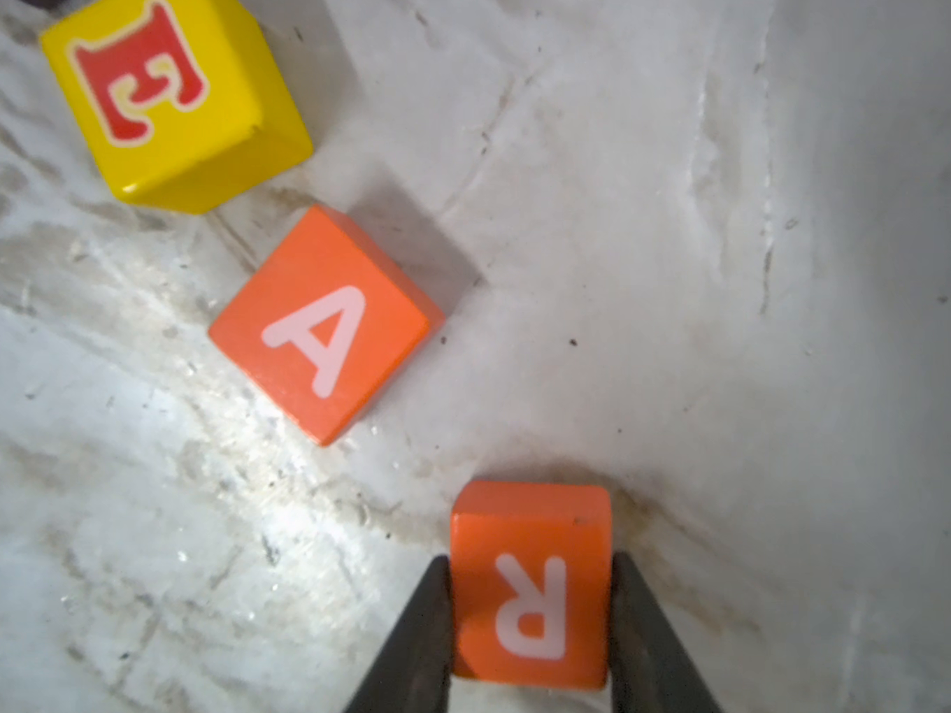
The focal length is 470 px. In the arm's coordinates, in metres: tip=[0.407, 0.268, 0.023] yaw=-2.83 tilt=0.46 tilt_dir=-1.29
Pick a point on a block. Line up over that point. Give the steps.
Block: at (529, 554)
Going straight down, the gripper lands at: (534, 580)
Error right in the picture ≈ -0.002 m
Error up in the picture ≈ 0.010 m
Picture right, in the arm's axes = (cos(yaw), sin(yaw)) = (cos(-2.83), sin(-2.83)) = (-0.952, -0.307)
Picture up, in the arm's axes = (-sin(yaw), cos(yaw)) = (0.307, -0.952)
Move = error right × picture right + error up × picture up = -0.002 × (-0.952, -0.307) + 0.010 × (0.307, -0.952) = (0.005, -0.009) m
Target = tip + move = (0.407, 0.268) + (0.005, -0.009) = (0.412, 0.259) m
Distance to move = √(0.005² + (-0.009)²) = 0.010 m
Lined up before the move (within 0.02 m)? 0.010 < 0.02, so yes
